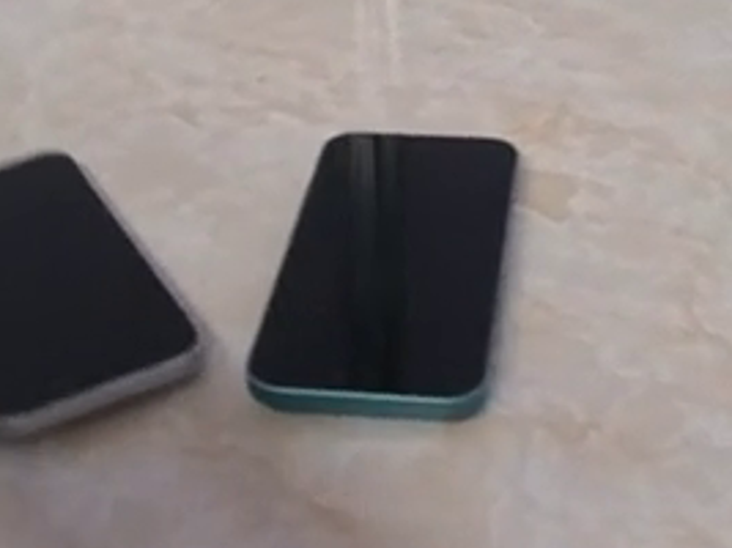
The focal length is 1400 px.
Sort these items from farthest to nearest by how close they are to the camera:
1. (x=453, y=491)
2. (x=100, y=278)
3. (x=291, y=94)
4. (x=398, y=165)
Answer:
(x=291, y=94) → (x=398, y=165) → (x=100, y=278) → (x=453, y=491)

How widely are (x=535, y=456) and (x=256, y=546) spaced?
0.081 meters

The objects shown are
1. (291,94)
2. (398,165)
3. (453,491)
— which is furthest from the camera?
(291,94)

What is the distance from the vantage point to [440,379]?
0.396m

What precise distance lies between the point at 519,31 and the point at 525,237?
150 millimetres

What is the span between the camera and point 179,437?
39.9cm

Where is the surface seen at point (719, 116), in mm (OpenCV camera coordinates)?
(133, -60, 522)

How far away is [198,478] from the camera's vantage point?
385 mm

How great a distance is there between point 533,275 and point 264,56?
0.612 ft

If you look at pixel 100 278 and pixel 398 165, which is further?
pixel 398 165

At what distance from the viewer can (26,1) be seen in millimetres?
644

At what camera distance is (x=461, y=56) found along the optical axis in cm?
56.9

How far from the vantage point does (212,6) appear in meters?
0.622

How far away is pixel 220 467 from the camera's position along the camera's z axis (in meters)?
0.388

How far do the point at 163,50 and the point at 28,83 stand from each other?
5.8 cm

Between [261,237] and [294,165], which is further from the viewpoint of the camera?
[294,165]

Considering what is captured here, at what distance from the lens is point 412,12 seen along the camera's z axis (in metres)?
0.604

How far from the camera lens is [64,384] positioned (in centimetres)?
40.5

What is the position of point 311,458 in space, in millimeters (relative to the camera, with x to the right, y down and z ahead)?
(-15, 52, 388)

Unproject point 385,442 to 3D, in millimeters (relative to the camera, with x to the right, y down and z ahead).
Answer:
(5, 47, 391)

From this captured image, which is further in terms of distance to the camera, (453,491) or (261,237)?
(261,237)

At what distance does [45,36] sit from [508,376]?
305 millimetres
